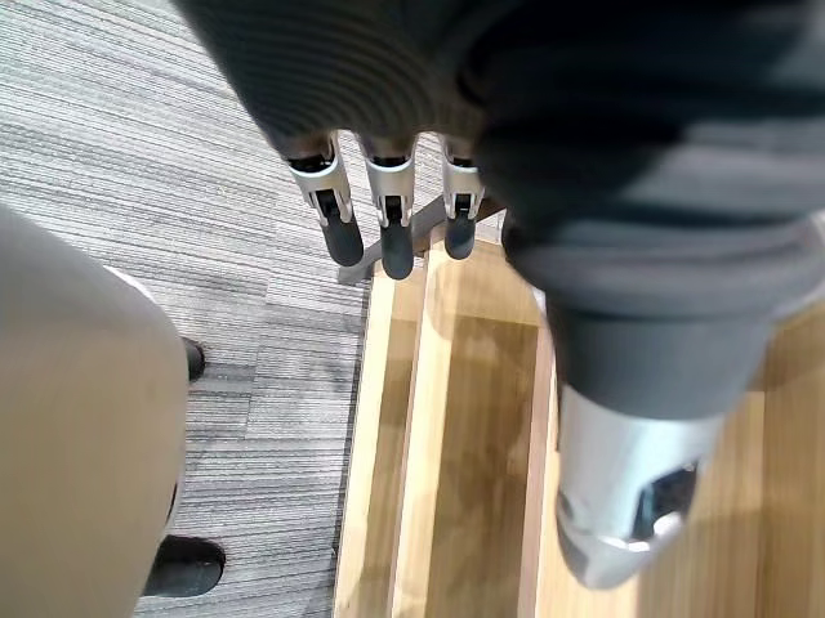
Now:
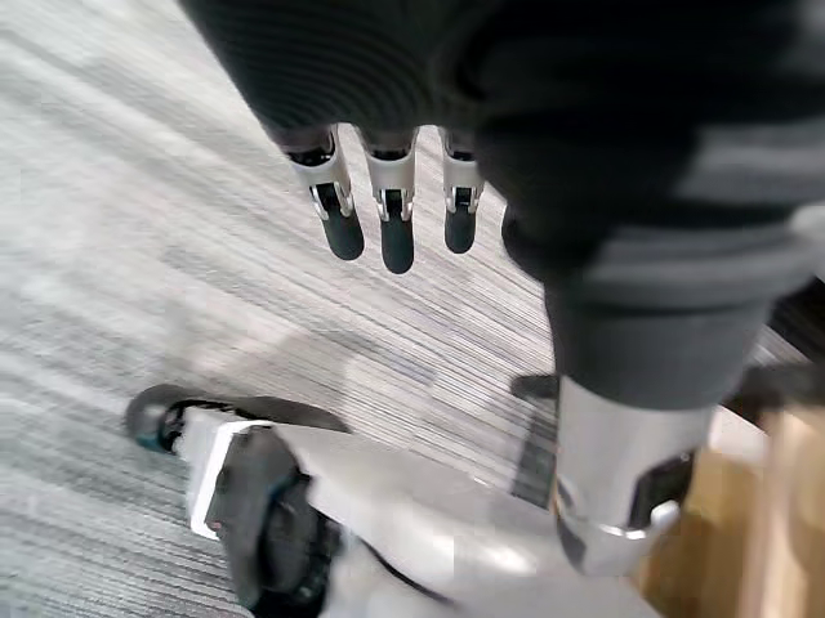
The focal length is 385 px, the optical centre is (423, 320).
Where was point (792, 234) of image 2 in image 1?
on the gripper
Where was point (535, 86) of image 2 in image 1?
on the gripper
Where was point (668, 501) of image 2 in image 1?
on the gripper
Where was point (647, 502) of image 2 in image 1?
on the gripper
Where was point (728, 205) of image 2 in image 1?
on the gripper
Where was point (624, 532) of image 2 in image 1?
on the gripper
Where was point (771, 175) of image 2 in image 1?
on the gripper
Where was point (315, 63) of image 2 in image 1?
on the gripper
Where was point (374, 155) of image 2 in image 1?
on the gripper
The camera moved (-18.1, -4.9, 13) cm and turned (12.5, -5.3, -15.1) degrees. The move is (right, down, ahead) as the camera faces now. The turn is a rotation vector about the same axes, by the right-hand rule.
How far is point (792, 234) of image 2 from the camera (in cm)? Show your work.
Match in image 1: it moves with the camera, so can't triangulate
Depth ~ 4.1 cm
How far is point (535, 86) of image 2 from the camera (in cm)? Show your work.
Match in image 1: it moves with the camera, so can't triangulate
Depth ~ 4.2 cm
